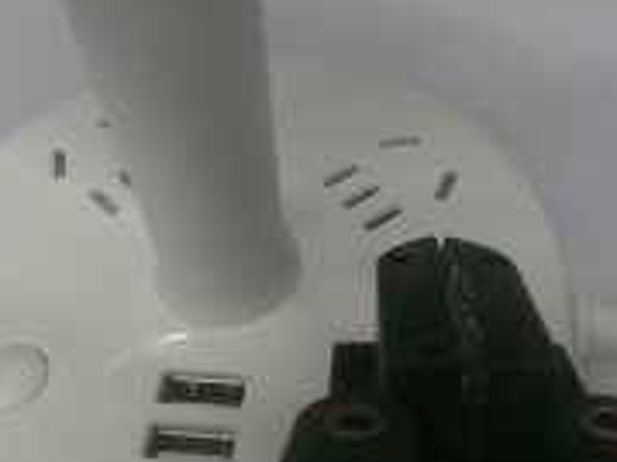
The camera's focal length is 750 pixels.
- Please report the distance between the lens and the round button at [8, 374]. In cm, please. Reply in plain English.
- 11.9cm or so.
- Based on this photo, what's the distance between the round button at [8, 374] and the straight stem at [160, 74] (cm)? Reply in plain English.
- Roughly 6.0cm.
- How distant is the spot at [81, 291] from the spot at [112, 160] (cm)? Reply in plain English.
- Close to 3.0cm.
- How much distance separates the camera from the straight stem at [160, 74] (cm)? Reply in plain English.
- It's roughly 8.6cm from the lens.
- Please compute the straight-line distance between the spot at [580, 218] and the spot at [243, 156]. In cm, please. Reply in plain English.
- I'd say 10.1cm.
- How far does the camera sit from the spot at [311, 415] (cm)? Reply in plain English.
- Somewhere near 7.4cm.
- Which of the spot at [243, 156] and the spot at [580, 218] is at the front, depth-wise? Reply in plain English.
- Going with the spot at [243, 156].
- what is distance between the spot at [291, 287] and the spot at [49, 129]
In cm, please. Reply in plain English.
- Just about 6.3cm.
